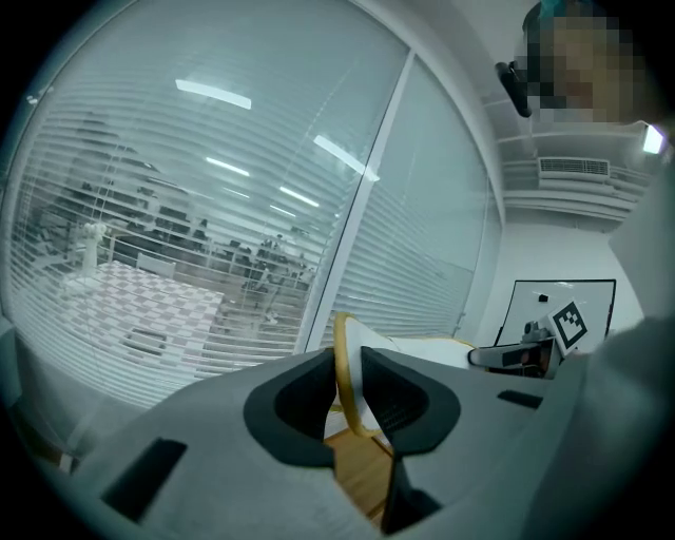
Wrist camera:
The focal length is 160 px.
camera distance: pixel [398, 308] less than pixel [309, 179]? Yes or no? -> no
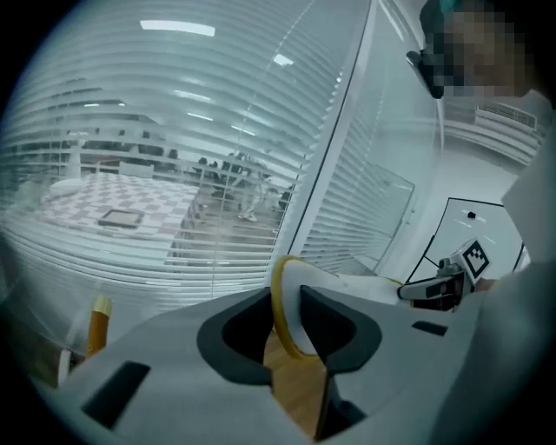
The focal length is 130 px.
camera distance: pixel [168, 249] less than pixel [310, 257]? Yes or no? -> yes
